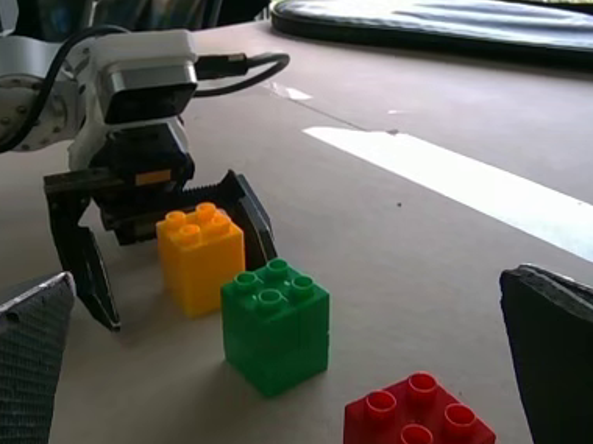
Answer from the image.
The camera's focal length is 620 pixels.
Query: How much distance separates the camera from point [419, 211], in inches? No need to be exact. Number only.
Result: 14
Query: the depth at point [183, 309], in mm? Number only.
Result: 285
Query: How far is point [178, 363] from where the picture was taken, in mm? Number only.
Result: 255
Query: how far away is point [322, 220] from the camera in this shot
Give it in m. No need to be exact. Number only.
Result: 0.36
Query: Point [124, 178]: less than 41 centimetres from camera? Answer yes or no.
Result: Yes
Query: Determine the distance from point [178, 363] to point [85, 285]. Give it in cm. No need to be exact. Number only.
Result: 6
